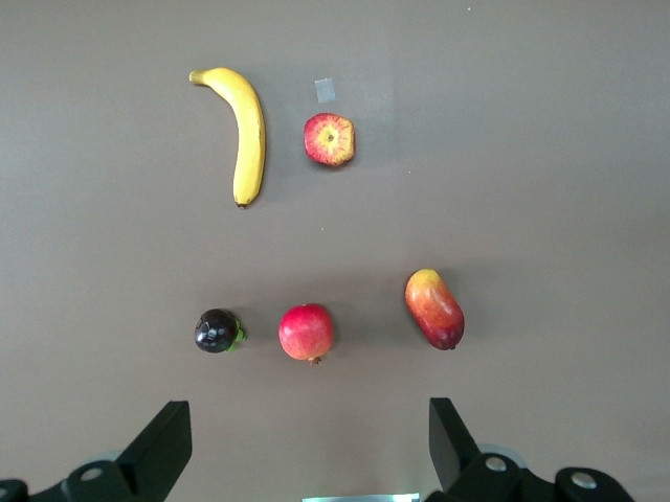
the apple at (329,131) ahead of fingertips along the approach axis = 0.377 m.
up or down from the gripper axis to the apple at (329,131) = Up.
